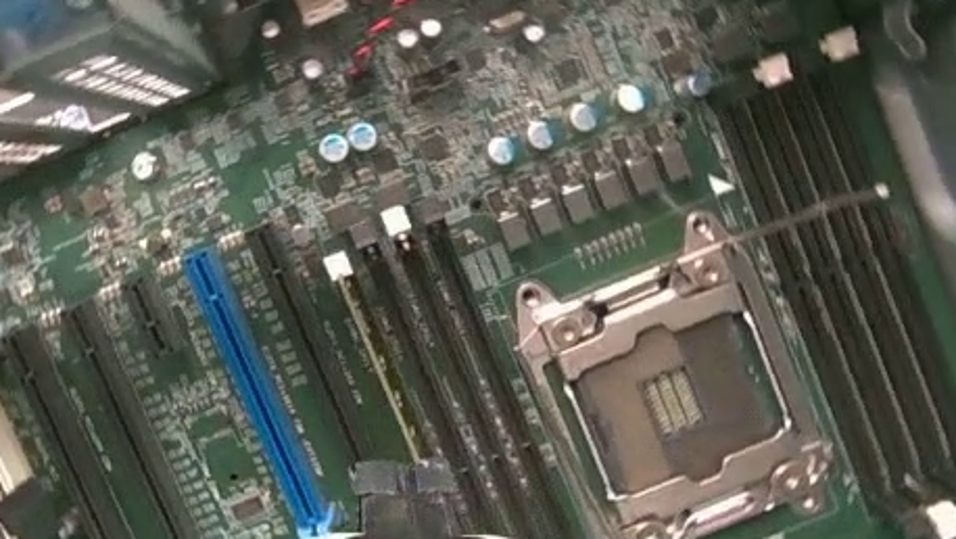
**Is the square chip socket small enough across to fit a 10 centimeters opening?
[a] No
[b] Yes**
[b]

